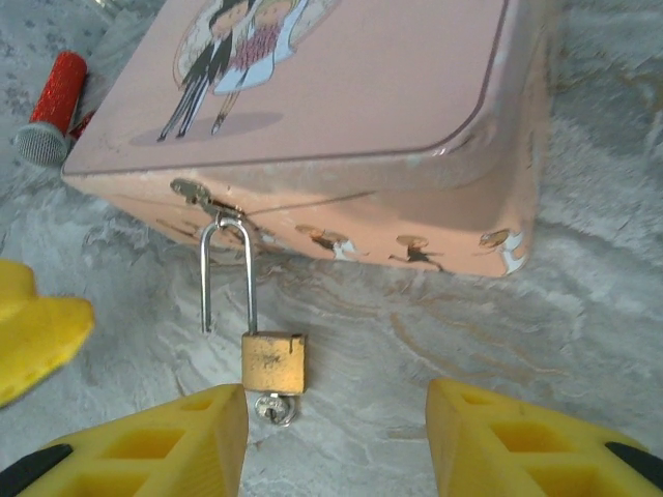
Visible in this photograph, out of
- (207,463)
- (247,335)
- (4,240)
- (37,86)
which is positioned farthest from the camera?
(37,86)

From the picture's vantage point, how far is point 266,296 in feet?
0.743

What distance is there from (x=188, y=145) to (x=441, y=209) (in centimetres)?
11.0

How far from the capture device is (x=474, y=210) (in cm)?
12.5

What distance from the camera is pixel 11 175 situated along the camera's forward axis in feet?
1.881

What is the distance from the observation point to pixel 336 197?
0.141m

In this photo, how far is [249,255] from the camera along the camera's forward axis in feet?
0.606

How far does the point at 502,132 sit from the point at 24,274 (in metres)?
0.168

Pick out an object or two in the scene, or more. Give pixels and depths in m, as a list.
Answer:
- pink picture tin (352,93): 0.131 m
- tiny key (275,409): 0.191 m
- red cylinder (52,95): 0.516 m
- small brass padlock (275,360): 0.181 m

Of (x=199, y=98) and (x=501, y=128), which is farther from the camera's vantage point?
(x=199, y=98)

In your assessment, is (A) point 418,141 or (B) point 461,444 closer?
(B) point 461,444

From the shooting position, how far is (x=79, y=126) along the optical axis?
491 mm

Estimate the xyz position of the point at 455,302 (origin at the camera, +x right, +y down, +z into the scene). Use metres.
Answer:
(0.052, 0.023, 0.171)

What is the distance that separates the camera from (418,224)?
0.142 m

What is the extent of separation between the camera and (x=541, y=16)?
0.448 ft

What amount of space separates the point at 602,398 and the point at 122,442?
14.1cm

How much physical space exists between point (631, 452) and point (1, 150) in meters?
0.785

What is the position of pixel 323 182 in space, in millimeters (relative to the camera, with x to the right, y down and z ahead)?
(-3, -22, 134)
